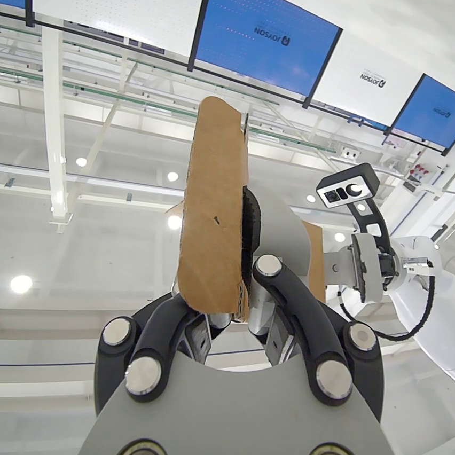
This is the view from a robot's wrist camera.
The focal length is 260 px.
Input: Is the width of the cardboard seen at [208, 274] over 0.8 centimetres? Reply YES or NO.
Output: YES
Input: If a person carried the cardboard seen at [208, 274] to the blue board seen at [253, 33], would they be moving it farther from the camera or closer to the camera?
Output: farther
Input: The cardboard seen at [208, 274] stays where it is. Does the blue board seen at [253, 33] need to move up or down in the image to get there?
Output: down
